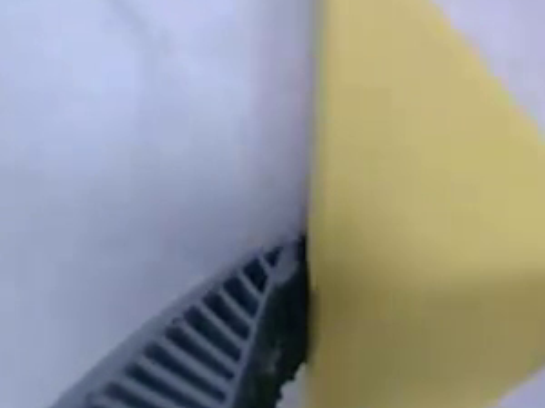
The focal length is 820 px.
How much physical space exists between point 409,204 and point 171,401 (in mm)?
40

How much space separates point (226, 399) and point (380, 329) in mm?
34

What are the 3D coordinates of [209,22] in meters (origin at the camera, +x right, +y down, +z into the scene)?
(-0.008, -0.022, 0.101)

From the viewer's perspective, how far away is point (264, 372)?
0.337ft

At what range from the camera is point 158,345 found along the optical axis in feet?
0.334

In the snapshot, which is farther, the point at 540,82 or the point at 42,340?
the point at 42,340

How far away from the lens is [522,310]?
0.118 metres

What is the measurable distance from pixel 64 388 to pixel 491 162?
7.8 cm

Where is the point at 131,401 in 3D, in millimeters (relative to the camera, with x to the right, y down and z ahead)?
(-15, 22, 96)

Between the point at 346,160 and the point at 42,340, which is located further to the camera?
the point at 42,340

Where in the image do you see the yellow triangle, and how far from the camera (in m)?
(418, 207), 0.111 m

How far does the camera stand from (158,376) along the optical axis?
9.9 cm

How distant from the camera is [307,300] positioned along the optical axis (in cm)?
12.1

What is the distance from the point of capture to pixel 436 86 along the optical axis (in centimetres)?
10.1

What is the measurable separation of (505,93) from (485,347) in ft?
0.134

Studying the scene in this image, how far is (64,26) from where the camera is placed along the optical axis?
10.3 centimetres

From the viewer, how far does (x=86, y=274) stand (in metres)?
0.125

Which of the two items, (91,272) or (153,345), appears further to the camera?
(91,272)
